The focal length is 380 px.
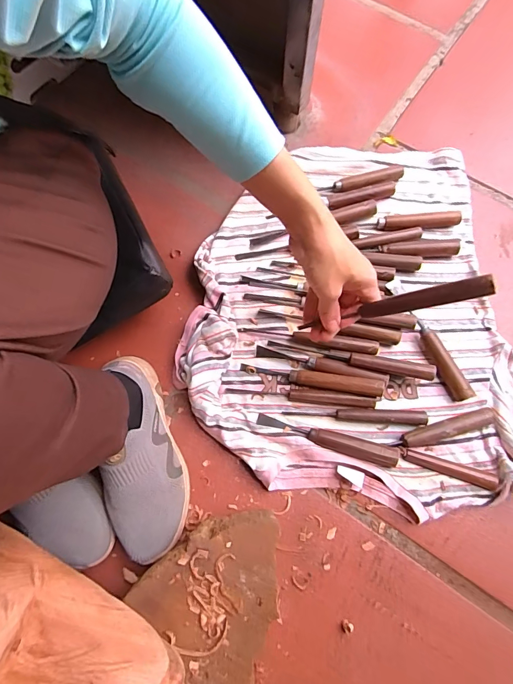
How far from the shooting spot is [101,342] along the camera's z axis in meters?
0.51

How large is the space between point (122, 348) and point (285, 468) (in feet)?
0.87

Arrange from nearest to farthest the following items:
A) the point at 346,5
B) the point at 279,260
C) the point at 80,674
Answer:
1. the point at 80,674
2. the point at 279,260
3. the point at 346,5

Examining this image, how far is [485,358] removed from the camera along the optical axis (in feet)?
1.67

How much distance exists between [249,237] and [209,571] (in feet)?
1.39

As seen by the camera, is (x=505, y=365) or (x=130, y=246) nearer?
(x=130, y=246)

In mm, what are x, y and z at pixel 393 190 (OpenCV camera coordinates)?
(213, -234, 584)

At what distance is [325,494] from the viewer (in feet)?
1.51

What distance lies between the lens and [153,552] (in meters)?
0.41

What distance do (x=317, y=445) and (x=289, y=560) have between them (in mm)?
133

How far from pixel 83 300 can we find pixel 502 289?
55.7 centimetres

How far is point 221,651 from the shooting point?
34.9 cm

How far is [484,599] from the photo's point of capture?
0.43 m

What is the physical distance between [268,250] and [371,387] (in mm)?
247

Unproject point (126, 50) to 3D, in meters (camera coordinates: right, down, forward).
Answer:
(-0.087, -0.195, 0.252)

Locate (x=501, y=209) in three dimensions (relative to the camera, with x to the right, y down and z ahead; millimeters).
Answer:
(392, -211, 603)

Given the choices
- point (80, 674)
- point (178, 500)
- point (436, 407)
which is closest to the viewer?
point (80, 674)

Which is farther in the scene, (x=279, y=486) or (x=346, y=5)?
(x=346, y=5)

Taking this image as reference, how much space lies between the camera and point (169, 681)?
27.1 centimetres

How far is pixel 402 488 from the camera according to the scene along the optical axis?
456mm

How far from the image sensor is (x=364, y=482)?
1.503 ft

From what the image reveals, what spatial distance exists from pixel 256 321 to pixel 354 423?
0.612 feet

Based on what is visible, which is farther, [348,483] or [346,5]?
[346,5]
